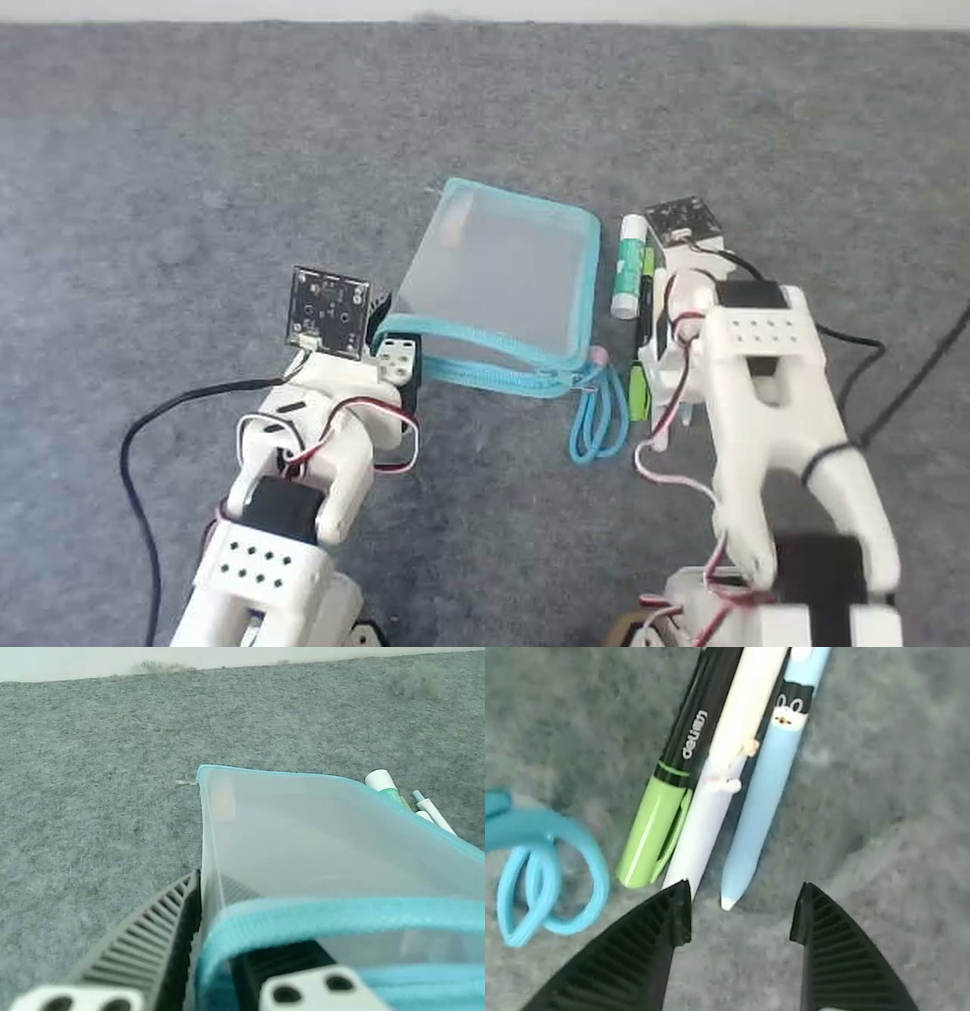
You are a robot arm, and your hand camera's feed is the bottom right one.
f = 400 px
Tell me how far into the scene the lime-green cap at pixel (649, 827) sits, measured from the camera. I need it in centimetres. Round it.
Looks like 13 cm.
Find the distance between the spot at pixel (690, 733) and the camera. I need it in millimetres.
I'd say 125 mm.
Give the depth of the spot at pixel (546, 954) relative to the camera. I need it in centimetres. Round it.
It's 16 cm away.
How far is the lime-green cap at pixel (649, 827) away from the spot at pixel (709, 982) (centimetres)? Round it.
Just about 7 cm.
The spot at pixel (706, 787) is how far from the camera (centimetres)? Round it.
Estimated at 13 cm.
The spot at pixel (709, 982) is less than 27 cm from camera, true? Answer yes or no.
yes
